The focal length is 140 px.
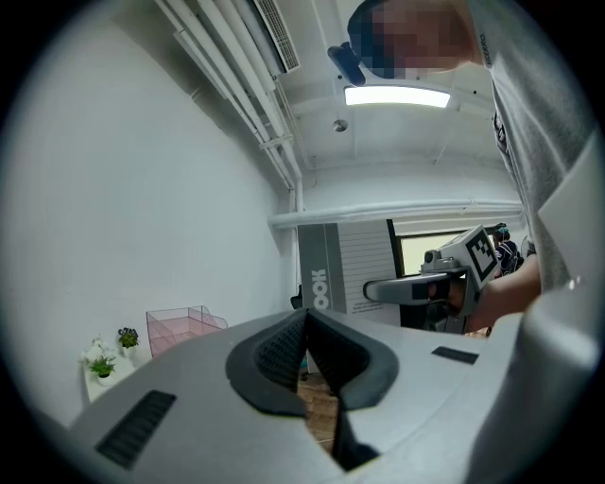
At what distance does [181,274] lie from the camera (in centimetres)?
74.5

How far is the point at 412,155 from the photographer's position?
1.714 m

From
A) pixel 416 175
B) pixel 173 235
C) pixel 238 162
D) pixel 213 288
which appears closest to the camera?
pixel 173 235

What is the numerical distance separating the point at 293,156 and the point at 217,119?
864 mm

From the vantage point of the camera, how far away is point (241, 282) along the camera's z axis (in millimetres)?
1319

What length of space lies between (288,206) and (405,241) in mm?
1753

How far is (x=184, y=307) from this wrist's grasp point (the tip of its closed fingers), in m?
1.076

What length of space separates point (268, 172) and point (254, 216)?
69.8 cm

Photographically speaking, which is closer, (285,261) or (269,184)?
(269,184)

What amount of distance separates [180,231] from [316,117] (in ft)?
5.833

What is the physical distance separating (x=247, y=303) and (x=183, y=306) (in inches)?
28.48

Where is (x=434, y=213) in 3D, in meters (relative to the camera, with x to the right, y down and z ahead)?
(1.584, -0.314, 1.348)

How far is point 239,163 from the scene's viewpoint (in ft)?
4.107

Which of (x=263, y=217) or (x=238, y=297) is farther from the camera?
(x=263, y=217)

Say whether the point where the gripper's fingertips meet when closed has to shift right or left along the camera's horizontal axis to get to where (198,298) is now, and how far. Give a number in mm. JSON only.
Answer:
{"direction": "left", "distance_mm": 758}

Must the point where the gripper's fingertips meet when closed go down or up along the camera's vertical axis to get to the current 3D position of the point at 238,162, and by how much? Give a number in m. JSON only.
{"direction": "up", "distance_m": 0.815}

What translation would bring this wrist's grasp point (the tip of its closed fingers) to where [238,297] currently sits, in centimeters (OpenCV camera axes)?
(-63.4, 51.5, 115.9)

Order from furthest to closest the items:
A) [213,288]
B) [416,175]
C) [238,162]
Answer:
1. [416,175]
2. [238,162]
3. [213,288]

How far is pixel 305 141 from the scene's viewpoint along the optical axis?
1707 mm

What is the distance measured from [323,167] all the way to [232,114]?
1.400 meters

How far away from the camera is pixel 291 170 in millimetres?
1812

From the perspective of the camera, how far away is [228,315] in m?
1.112

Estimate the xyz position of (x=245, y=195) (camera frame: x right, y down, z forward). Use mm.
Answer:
(-590, -452, 1370)

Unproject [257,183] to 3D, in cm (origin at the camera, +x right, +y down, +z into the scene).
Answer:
(-52.9, -64.9, 156.6)

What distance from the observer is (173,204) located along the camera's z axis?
0.691 m

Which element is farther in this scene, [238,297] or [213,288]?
[238,297]

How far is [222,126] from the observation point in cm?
98.3
